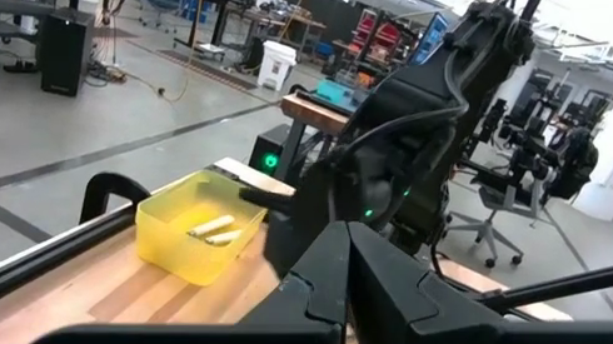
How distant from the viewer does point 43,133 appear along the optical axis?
101.29 inches

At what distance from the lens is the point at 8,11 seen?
314.5 cm

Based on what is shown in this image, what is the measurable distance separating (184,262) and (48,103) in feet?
10.246

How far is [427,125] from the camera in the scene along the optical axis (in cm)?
33.8

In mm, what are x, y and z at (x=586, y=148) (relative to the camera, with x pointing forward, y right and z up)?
(2616, 1838, 156)

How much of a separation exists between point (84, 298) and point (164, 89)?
4.034m

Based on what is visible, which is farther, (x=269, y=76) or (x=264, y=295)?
(x=269, y=76)

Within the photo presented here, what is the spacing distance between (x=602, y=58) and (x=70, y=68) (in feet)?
17.625

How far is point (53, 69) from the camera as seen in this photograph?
10.333 feet

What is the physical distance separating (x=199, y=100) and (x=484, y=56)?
407.4 cm

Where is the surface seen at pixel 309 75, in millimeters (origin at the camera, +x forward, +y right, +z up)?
(5407, 43, 1284)

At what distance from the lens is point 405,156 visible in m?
0.338

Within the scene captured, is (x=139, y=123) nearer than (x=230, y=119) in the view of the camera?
Yes

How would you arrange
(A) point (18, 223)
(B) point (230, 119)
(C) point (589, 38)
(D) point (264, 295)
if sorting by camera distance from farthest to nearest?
(C) point (589, 38), (B) point (230, 119), (A) point (18, 223), (D) point (264, 295)

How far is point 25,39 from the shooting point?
3.489 meters

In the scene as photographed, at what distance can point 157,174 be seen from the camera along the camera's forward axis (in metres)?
2.583

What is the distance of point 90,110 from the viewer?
312.4cm

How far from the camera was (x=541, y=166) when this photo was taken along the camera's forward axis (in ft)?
5.068

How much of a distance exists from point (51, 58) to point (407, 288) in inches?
147.22

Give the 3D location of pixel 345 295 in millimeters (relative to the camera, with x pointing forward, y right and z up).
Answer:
(68, 7, -21)

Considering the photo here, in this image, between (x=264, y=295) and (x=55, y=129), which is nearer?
(x=264, y=295)

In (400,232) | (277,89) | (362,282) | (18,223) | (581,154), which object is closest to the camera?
(362,282)

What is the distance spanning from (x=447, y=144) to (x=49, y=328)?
0.408 m
